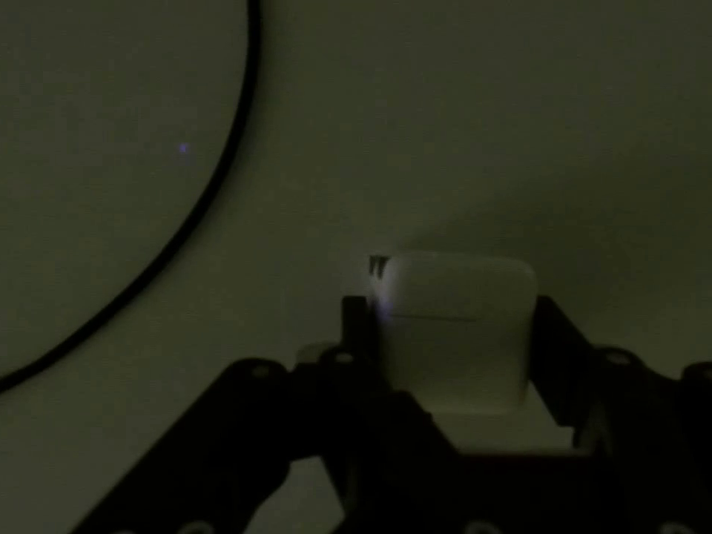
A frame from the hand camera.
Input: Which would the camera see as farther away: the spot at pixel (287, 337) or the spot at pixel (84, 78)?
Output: The spot at pixel (287, 337)
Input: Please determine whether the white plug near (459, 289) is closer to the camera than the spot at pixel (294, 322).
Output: Yes
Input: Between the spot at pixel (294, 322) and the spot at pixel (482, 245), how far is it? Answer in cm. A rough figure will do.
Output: 7 centimeters
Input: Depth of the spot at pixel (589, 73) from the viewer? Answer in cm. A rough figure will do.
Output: 18 centimeters
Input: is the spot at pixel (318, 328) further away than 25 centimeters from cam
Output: No
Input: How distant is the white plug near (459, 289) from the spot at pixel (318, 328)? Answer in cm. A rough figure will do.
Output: 6 centimeters
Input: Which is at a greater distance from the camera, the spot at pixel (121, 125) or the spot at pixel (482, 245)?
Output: The spot at pixel (482, 245)
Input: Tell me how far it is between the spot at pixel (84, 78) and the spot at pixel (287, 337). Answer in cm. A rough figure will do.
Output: 10 centimeters
